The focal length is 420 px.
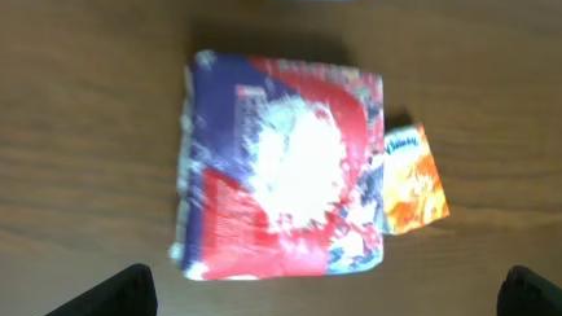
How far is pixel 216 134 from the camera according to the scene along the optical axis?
0.815 feet

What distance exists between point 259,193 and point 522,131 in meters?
0.275

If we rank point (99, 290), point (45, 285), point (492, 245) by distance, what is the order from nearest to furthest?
point (99, 290)
point (45, 285)
point (492, 245)

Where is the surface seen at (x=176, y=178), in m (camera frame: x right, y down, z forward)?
(-0.069, 0.013, 0.292)

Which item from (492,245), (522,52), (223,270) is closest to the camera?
(223,270)

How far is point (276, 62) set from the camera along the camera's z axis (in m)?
0.266

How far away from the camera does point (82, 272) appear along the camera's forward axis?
0.274m

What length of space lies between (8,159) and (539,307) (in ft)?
0.943

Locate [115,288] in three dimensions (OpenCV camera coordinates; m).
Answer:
(-0.033, 0.026, 0.089)

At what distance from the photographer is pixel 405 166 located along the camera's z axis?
302 millimetres

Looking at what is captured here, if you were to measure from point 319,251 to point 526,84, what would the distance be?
278 millimetres

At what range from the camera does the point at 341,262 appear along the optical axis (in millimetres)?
260

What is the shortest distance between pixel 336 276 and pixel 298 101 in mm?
140

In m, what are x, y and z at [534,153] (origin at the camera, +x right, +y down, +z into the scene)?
(0.240, -0.004, 0.375)

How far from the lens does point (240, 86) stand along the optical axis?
0.254 metres

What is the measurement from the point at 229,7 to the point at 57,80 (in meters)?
0.125

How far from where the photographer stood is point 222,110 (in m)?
0.250

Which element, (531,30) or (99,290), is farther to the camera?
(531,30)

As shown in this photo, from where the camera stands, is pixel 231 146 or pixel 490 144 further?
pixel 490 144

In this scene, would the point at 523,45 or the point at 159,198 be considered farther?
the point at 523,45

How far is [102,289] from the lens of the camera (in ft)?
0.282

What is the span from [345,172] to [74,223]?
0.559 ft

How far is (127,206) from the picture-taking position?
283 mm
